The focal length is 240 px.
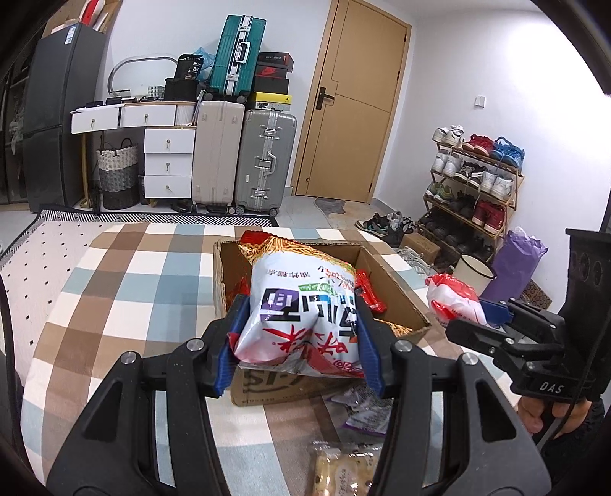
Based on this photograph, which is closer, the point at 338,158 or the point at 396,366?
the point at 396,366

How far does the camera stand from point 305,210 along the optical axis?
2.723 m

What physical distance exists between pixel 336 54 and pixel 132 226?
323.5cm

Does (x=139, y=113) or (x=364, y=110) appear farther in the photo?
(x=364, y=110)

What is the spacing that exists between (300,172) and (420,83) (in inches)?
88.89

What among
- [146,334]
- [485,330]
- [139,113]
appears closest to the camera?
[485,330]

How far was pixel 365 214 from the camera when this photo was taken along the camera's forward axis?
3069 millimetres

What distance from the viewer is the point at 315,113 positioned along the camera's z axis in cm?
282.1

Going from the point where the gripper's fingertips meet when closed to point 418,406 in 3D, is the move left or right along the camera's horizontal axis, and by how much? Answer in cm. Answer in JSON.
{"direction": "right", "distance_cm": 3.2}

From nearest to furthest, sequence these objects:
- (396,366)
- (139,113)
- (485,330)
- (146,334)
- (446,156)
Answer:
(396,366) → (485,330) → (146,334) → (139,113) → (446,156)

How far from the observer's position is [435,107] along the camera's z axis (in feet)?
7.506

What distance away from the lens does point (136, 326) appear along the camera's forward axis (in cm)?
30.5

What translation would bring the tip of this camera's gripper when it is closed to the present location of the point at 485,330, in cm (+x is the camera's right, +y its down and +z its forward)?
(15.5, 4.2, 0.9)

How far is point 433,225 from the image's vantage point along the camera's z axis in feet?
6.657

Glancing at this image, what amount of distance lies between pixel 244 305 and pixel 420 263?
194.7 cm

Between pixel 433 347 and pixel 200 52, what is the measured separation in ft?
8.960

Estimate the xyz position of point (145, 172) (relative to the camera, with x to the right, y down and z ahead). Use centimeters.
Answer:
(-135.8, -58.8, 168.8)

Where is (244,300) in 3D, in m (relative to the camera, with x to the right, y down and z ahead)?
(-0.025, 0.028, 0.103)

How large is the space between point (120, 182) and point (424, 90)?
379.1 cm

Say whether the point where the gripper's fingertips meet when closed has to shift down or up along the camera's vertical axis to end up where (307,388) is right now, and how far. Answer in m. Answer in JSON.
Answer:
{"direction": "down", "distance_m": 0.149}

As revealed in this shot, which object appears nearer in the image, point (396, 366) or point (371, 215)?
point (396, 366)

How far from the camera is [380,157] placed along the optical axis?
132.15 inches

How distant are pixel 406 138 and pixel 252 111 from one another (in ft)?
7.540

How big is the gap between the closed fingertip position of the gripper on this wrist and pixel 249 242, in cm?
4.5

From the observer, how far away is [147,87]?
5.756 feet

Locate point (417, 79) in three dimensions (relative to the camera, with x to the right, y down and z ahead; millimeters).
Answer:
(1722, -2327, 2511)

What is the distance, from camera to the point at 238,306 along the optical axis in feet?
0.323
